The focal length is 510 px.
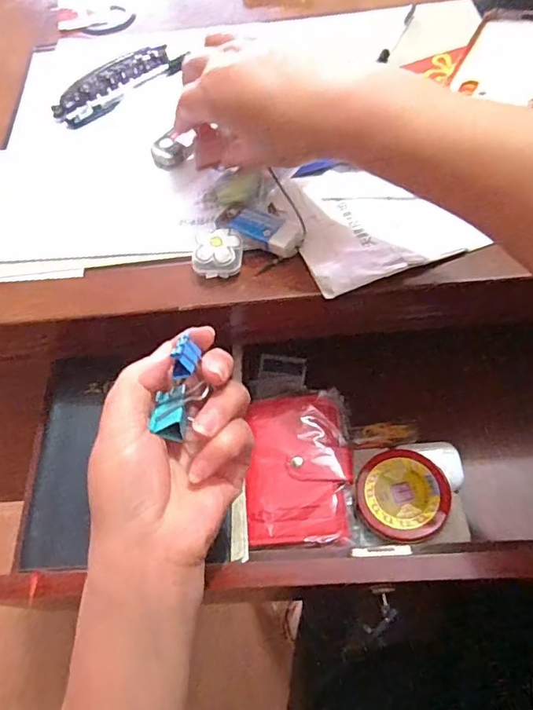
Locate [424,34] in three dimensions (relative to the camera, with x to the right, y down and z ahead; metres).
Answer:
(0.150, -0.305, 0.488)

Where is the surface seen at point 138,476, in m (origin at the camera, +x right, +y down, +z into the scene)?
(-0.063, 0.060, 0.255)

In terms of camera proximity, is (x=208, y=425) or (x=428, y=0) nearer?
(x=208, y=425)

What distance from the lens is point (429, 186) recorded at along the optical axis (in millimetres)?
268

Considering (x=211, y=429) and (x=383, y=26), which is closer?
(x=211, y=429)

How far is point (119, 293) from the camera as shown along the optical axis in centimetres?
36.3

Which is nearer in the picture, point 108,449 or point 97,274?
point 108,449

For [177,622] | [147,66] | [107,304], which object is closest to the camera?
[177,622]

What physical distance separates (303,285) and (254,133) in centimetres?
10.2

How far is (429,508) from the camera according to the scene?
0.402 m

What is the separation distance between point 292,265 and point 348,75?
0.123 m

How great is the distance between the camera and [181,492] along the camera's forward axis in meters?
0.271

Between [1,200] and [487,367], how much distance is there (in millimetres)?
434

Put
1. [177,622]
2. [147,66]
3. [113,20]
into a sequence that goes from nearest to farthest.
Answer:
1. [177,622]
2. [147,66]
3. [113,20]

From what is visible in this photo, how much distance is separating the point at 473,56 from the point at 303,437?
0.370 metres

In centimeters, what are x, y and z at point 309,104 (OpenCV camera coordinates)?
(2.4, -13.9, 28.6)

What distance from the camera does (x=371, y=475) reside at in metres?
0.424

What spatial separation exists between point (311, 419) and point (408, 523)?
10.9 cm

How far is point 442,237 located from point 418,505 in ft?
0.678

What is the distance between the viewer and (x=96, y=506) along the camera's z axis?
0.837ft

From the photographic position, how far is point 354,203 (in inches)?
14.78

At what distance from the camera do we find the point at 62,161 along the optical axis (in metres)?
0.437

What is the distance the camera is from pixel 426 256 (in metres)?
0.345
